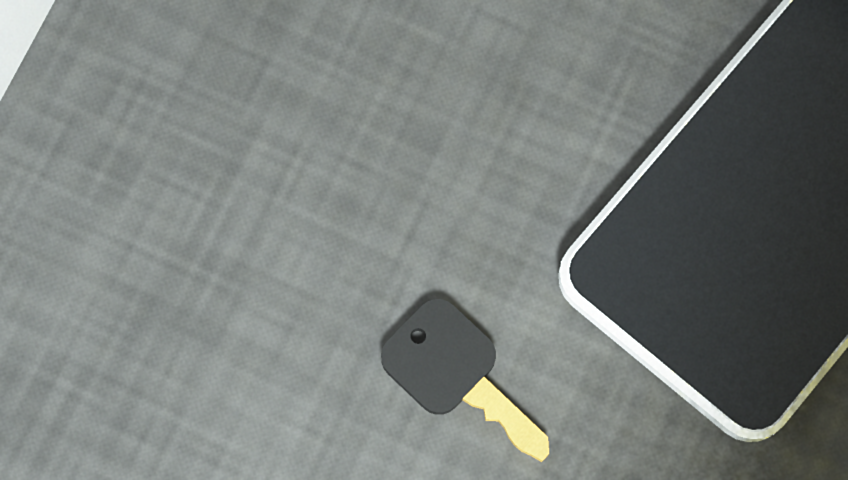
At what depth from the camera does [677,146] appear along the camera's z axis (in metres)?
0.497

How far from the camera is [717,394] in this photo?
18.98 inches

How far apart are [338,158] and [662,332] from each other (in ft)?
0.309

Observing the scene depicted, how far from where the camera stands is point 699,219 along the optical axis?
493 mm

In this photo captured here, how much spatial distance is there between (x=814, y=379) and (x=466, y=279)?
0.090 metres

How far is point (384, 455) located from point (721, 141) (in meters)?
0.117

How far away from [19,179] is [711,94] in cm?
17.9

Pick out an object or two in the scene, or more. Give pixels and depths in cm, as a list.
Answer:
- key [455, 371]: 48.7 cm

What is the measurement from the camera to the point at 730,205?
494mm

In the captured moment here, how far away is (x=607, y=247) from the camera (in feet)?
1.609

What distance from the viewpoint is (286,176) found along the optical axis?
0.502 meters

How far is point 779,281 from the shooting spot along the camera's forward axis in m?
0.489

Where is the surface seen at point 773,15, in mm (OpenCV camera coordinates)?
(91, -58, 507)

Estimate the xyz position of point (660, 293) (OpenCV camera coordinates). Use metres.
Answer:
(0.059, 0.013, 0.488)

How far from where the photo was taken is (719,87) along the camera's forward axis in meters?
0.501
